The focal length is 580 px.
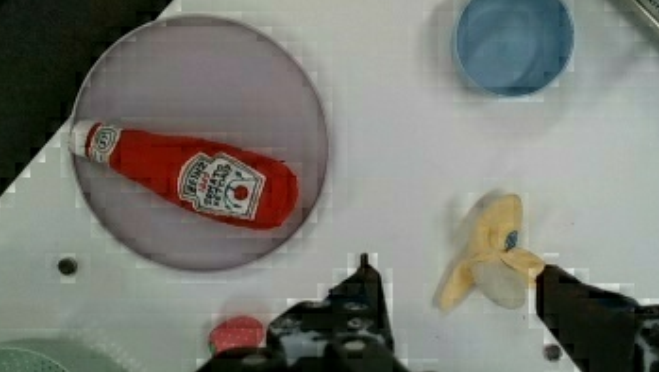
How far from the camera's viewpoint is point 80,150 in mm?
558

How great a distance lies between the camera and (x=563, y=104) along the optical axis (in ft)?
1.941

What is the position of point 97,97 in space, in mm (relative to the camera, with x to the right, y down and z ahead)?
(-223, -85, 571)

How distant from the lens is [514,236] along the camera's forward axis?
57.2cm

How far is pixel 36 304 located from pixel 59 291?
2.6 centimetres

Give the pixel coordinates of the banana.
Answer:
(490, 257)

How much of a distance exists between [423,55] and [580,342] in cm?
47.4

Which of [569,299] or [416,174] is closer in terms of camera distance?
[569,299]

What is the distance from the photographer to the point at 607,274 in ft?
1.941

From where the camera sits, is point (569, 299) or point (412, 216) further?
point (412, 216)

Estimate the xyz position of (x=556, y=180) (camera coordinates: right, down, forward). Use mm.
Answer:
(233, -6, 592)

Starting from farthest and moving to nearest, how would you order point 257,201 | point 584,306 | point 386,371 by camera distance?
point 257,201
point 584,306
point 386,371

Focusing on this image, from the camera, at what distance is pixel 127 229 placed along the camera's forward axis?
1.879 feet

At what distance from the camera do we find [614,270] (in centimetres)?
59.2

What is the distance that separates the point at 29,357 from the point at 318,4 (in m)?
0.441

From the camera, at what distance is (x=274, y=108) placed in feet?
1.900

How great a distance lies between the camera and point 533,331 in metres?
0.590

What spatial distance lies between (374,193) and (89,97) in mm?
292
